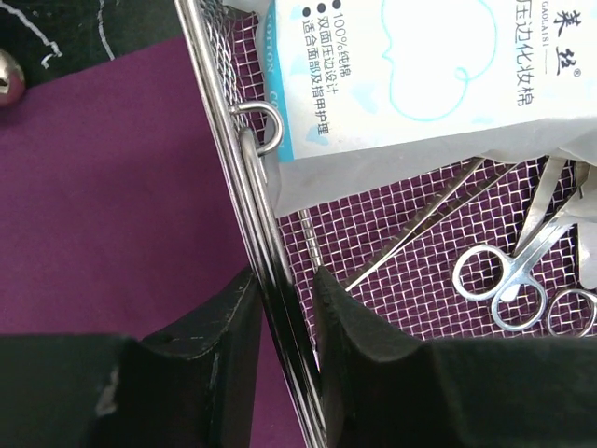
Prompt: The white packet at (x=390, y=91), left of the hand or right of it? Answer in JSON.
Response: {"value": "right"}

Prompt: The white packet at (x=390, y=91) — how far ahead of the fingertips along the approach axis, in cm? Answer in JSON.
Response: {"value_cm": 4}

